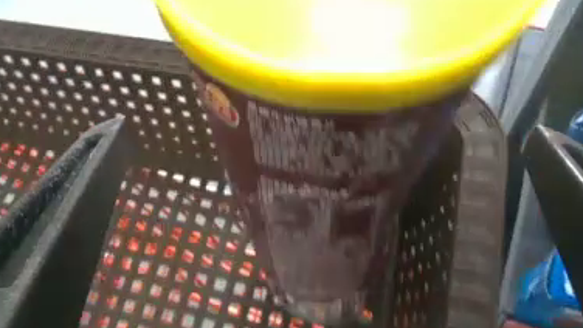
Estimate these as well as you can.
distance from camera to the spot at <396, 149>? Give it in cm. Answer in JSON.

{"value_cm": 10.4}

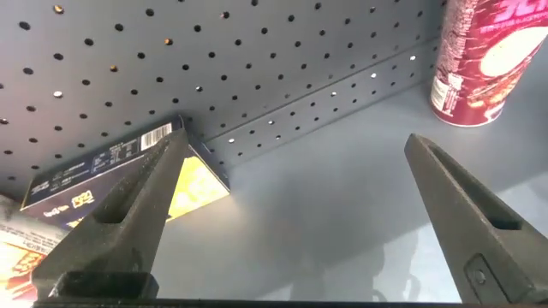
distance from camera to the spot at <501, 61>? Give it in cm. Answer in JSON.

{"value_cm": 23.2}

